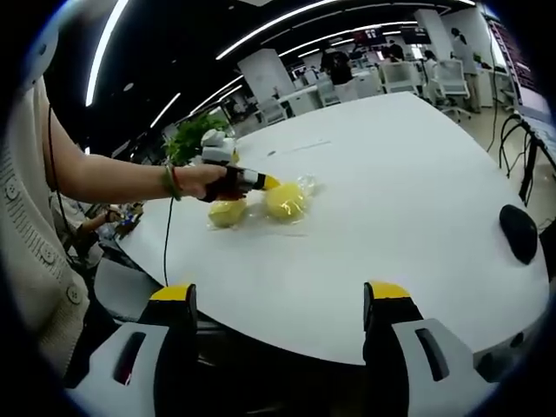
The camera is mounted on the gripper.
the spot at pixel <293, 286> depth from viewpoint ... 10 inches
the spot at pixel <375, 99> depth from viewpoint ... 32 inches
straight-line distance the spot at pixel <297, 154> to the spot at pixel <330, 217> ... 14 inches
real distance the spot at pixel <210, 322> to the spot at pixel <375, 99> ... 46 inches
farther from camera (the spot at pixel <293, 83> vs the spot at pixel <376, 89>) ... The spot at pixel <293, 83>
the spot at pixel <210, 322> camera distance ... 10 inches
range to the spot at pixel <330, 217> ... 12 inches
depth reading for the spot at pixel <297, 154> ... 24 inches
